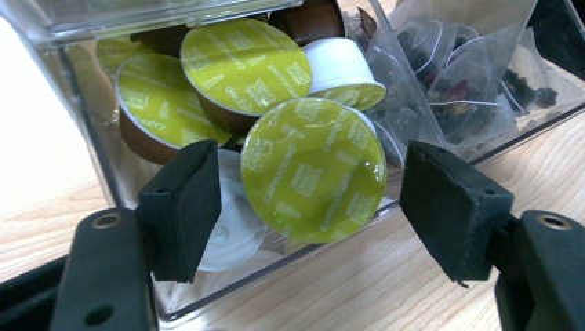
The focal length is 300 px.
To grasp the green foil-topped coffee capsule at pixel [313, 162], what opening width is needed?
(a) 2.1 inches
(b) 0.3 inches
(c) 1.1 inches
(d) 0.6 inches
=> a
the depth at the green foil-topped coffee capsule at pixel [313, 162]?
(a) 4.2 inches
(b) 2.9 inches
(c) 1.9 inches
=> a
